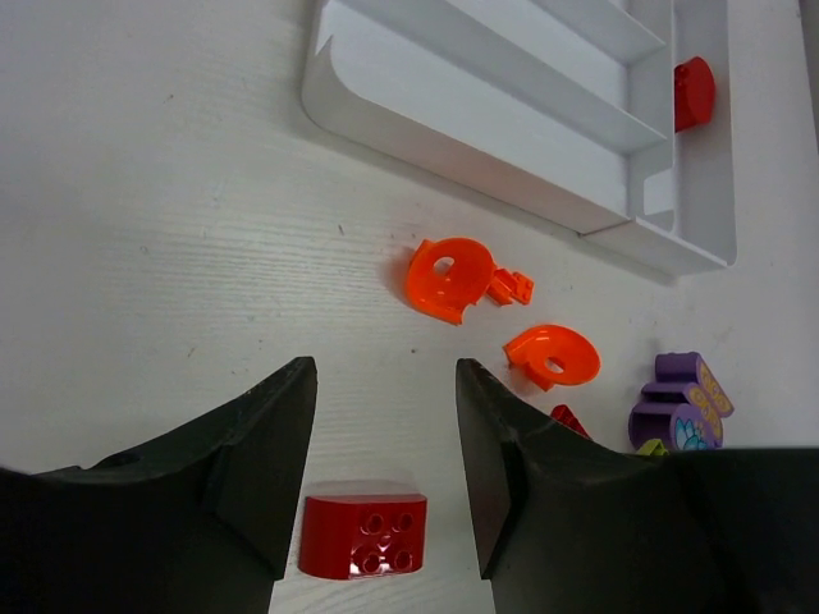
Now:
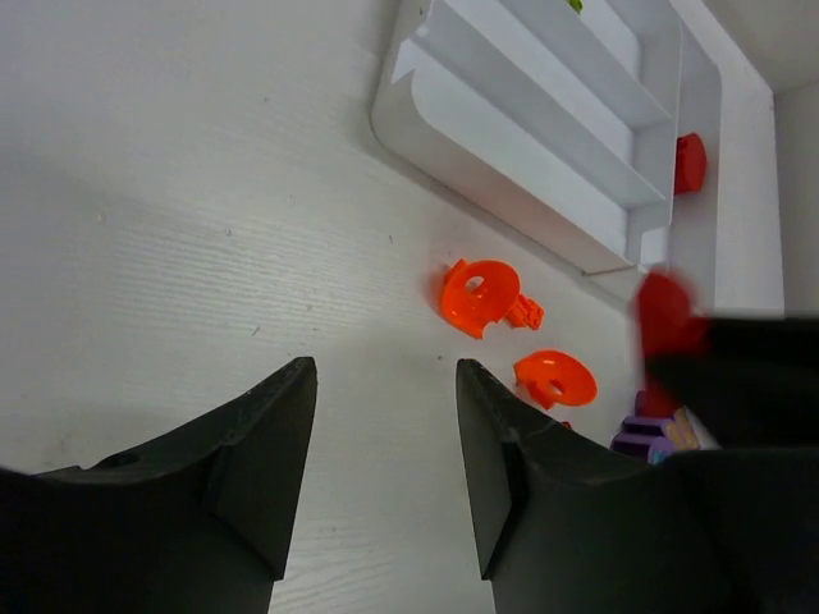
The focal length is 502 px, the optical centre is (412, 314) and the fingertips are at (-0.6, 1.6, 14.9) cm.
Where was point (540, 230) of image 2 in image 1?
[519, 196]
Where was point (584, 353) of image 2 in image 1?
[584, 323]
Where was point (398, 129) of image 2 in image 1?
[329, 106]
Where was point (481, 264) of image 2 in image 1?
[447, 243]
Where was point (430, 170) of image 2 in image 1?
[377, 145]
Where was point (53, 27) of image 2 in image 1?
out of view
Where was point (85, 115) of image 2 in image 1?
out of view
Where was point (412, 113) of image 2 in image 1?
[338, 86]
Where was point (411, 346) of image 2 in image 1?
[378, 342]
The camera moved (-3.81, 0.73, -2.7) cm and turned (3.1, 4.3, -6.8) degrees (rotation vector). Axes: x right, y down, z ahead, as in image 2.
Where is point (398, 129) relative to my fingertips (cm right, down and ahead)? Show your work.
In image 1: (329, 106)
Lens distortion: small
With the camera's turn undone = (329, 106) rotated by (-3.1, -4.3, 6.8) degrees = (316, 124)
Parallax in x = 316 - 398 = -82 px
Pixels from centre = 316 - 412 = -96 px
Depth = (focal length * move right - pixels from centre * move ahead) / parallax = (502 * (-3.81) - (-96) * (-2.7)) / (-82) = (-1912.62 - 259.2) / (-82) = -2171.82 / (-82) = 26.5 cm
Right of the camera = (x - centre x) * depth / focal length = (398 - 412) * 26.5 / 502 = -0.7 cm
Down from the camera = (y - centre y) * depth / focal length = (129 - 314) * 26.5 / 502 = -9.8 cm
Offset = (right, down, depth) - fingertips = (-0.7, -9.8, 26.5) - (-0.6, 1.6, 14.9) = (-0.1, -11.4, 11.6) cm
Would the fingertips close on that exact spot? no
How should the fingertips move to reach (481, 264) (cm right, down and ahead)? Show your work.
In image 1: (447, 243)
Lens distortion: small
With the camera's turn undone = (447, 243) rotated by (-3.1, -4.3, 6.8) degrees = (416, 273)
Parallax in x = 416 - 481 = -65 px
Pixels from centre = 416 - 412 = 4 px
Depth = (focal length * move right - pixels from centre * move ahead) / parallax = (502 * (-3.81) - 4 * (-2.7)) / (-65) = (-1912.62 - (-10.8)) / (-65) = -1901.82 / (-65) = 29.3 cm
Right of the camera = (x - centre x) * depth / focal length = (481 - 412) * 29.3 / 502 = 4.0 cm
Down from the camera = (y - centre y) * depth / focal length = (264 - 314) * 29.3 / 502 = -2.9 cm
Offset = (right, down, depth) - fingertips = (4.0, -2.9, 29.3) - (-0.6, 1.6, 14.9) = (4.6, -4.5, 14.4) cm
Would the fingertips close on that exact spot? no
